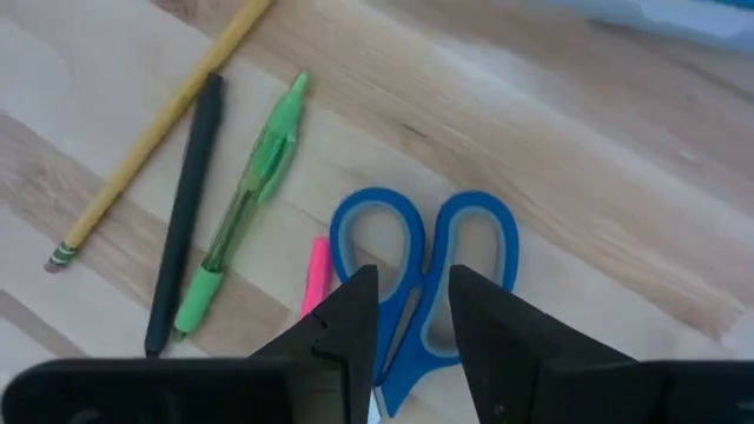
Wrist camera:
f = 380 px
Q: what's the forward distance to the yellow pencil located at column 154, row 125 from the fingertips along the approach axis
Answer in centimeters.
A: 8.8 centimeters
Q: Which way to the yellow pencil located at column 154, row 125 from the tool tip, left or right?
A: Left
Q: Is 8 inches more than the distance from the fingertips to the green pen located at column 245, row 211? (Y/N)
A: Y
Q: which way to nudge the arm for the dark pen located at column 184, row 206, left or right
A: Left
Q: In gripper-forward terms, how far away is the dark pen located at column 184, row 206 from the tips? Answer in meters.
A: 0.071 meters
